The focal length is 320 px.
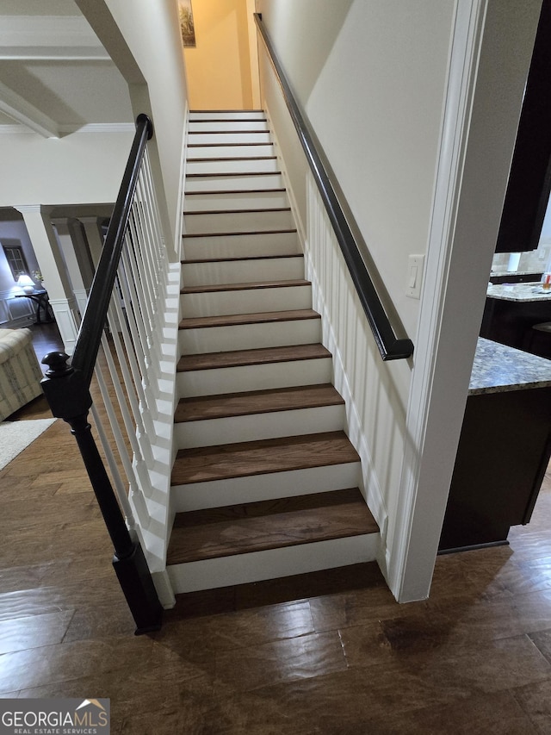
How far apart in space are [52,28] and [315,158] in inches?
87.4

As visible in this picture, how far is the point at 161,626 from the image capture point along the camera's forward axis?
1.20 m

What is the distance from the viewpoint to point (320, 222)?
6.22 feet

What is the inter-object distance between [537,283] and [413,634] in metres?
3.44

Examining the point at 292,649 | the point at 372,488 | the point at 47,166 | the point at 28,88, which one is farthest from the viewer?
the point at 47,166

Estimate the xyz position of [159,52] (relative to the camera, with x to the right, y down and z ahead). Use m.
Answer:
(-0.82, -2.23, 2.29)

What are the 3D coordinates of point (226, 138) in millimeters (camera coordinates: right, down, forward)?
(-512, -2411, 3400)

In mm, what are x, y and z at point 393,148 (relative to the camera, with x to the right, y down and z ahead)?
(378, -698, 1030)

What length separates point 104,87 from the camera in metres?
2.84

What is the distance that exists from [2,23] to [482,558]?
422 centimetres

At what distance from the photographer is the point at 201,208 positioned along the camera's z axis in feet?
8.70

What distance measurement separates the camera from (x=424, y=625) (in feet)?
3.88

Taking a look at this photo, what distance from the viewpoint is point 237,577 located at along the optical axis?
1331 mm

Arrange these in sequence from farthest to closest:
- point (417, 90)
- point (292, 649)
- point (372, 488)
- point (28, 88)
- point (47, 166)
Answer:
1. point (47, 166)
2. point (28, 88)
3. point (372, 488)
4. point (292, 649)
5. point (417, 90)

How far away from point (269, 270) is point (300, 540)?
1.69 metres

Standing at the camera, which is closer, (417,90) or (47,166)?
(417,90)

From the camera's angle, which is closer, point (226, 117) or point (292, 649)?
point (292, 649)

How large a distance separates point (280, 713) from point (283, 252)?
2.42 m

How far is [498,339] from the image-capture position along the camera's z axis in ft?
9.75

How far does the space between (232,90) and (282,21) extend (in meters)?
3.01

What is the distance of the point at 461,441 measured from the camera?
48.3 inches

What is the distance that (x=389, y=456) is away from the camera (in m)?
1.24

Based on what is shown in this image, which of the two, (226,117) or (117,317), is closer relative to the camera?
(117,317)
